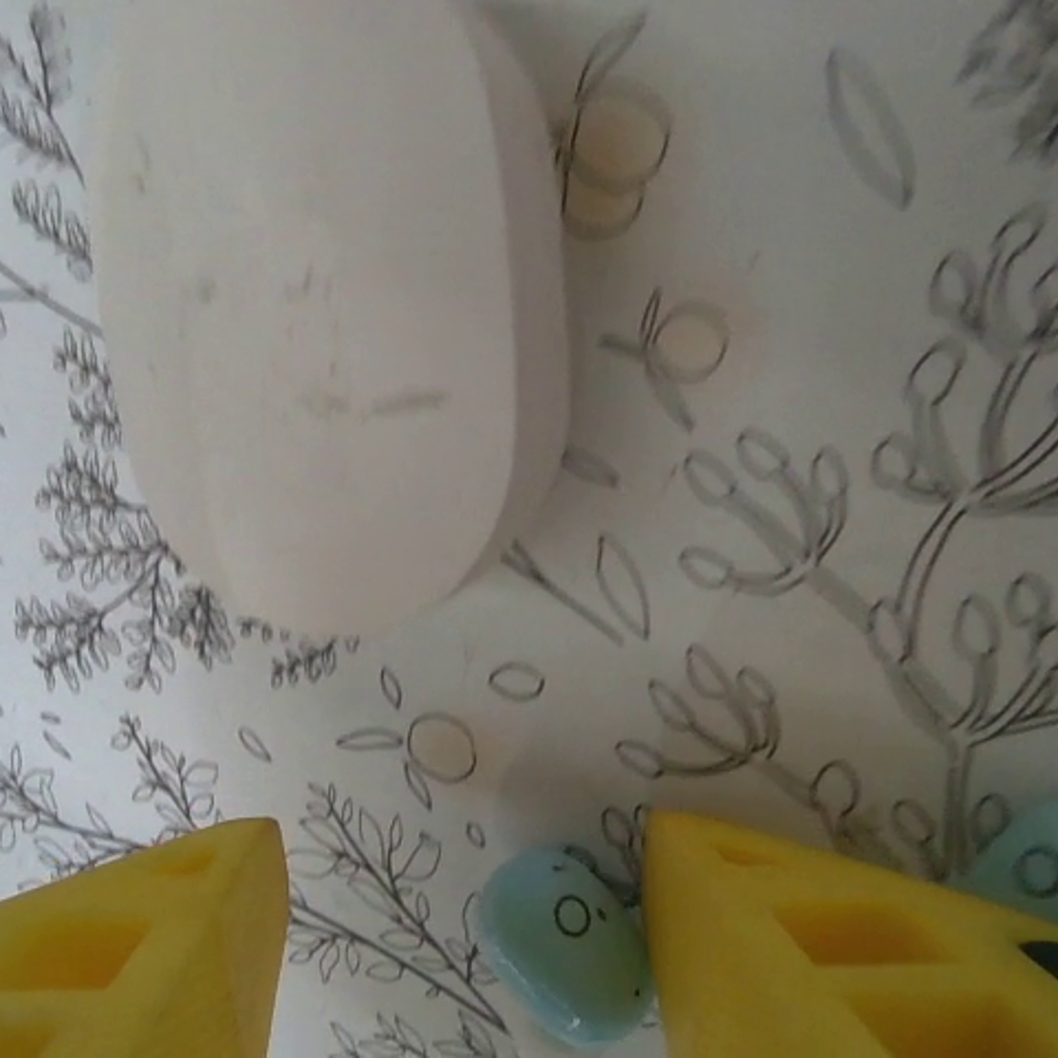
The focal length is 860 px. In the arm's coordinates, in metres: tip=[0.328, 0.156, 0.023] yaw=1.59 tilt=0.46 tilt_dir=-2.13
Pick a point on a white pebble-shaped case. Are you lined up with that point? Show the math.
White pebble-shaped case: pixel (327, 309)
Spot straight below the gripper: (497, 809)
Gap right in the picture ≈ -0.004 m
Gap up in the picture ≈ 0.057 m
Picture right, in the arm's axes = (cos(yaw), sin(yaw)) = (cos(1.59), sin(1.59)) = (-0.019, 1.000)
Picture up, in the arm's axes = (-sin(yaw), cos(yaw)) = (-1.000, -0.019)
Move = gap right · picture right + gap up · picture up = -0.004 · (-0.019, 1.000) + 0.057 · (-1.000, -0.019) = (-0.057, -0.005) m
Target = tip + move = (0.328, 0.156) + (-0.057, -0.005) = (0.271, 0.151) m
Distance to move = √((-0.057)² + (-0.005)²) = 0.057 m
Lined up (within 0.02 m)? 0.057 ≥ 0.02, so no
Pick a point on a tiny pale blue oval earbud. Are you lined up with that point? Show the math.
Tiny pale blue oval earbud: pixel (563, 970)
Spot straight below the gripper: (497, 809)
Gap right in the picture ≈ 0.011 m
Gap up in the picture ≈ -0.012 m
Picture right, in the arm's axes = (cos(yaw), sin(yaw)) = (cos(1.59), sin(1.59)) = (-0.019, 1.000)
Picture up, in the arm's axes = (-sin(yaw), cos(yaw)) = (-1.000, -0.019)
Move = gap right · picture right + gap up · picture up = 0.011 · (-0.019, 1.000) + (-0.012) · (-1.000, -0.019) = (0.012, 0.011) m
Target = tip + move = (0.328, 0.156) + (0.012, 0.011) = (0.340, 0.167) m
Distance to move = √(0.012² + 0.011²) = 0.016 m
Lined up (within 0.02 m)? 0.016 < 0.02, so yes
